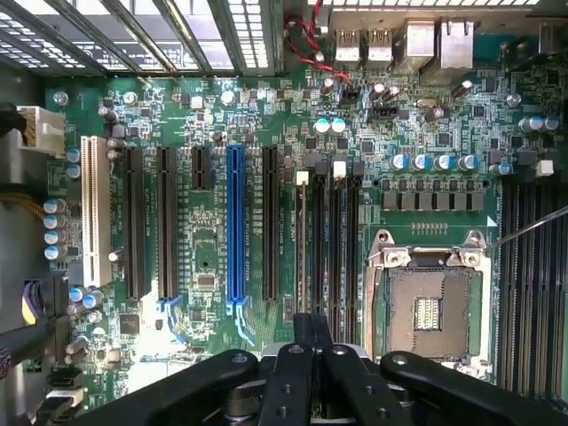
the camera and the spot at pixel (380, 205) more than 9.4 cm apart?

yep

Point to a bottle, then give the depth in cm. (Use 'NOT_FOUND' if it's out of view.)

NOT_FOUND

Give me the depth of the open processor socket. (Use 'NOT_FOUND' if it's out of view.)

21.1 cm

